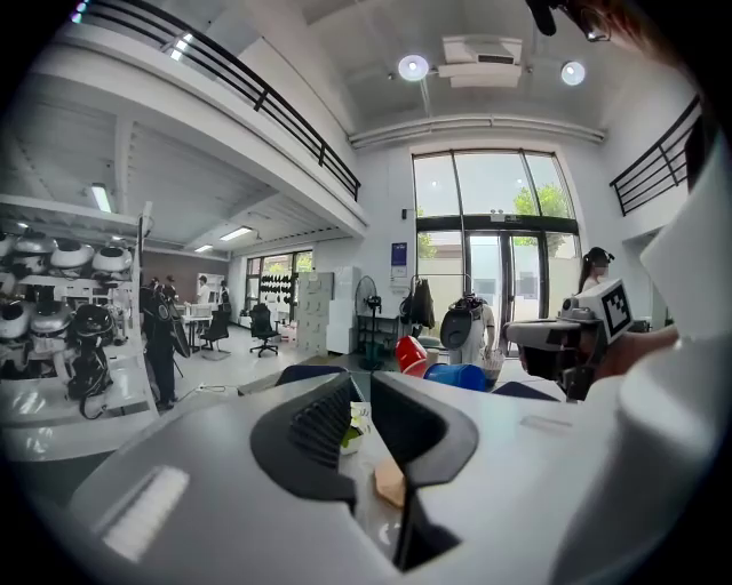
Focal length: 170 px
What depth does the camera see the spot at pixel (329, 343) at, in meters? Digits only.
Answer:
3.225
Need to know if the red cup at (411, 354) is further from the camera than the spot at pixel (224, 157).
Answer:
no
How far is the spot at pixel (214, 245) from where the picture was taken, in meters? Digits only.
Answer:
4.218
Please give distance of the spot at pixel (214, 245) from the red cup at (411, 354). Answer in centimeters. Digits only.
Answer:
617.1
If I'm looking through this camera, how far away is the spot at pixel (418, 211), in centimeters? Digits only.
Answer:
342.4
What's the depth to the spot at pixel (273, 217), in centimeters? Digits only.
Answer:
316.4
